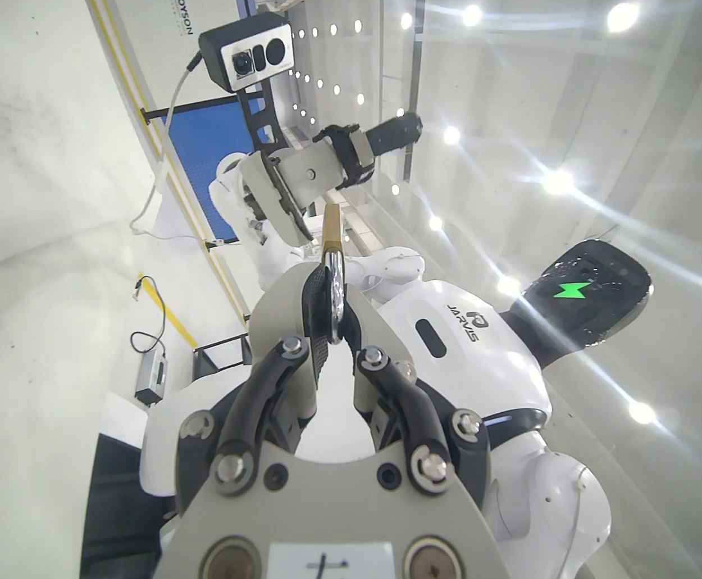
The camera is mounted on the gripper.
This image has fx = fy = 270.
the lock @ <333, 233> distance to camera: 0.135 m
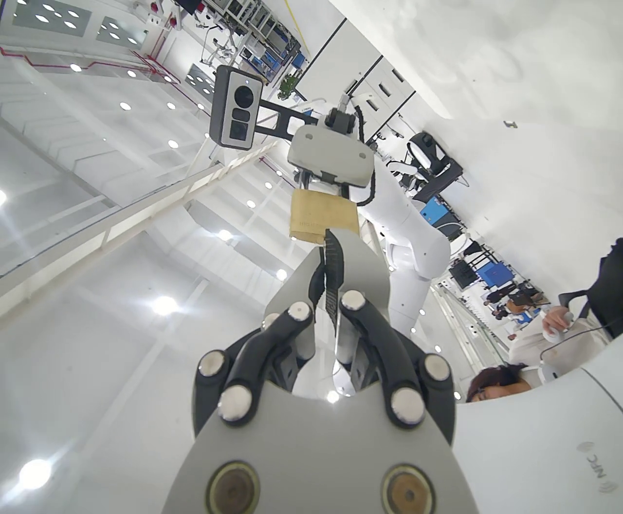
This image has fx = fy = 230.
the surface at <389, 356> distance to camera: 0.068 m
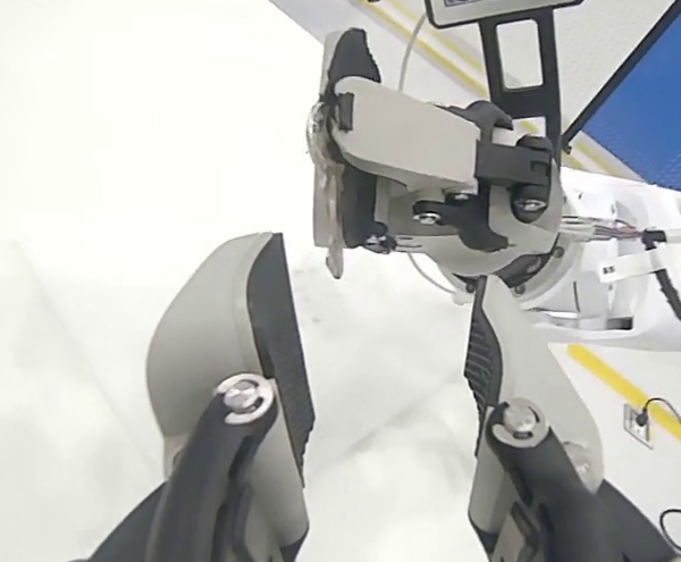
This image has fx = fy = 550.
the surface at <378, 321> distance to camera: 0.407 m
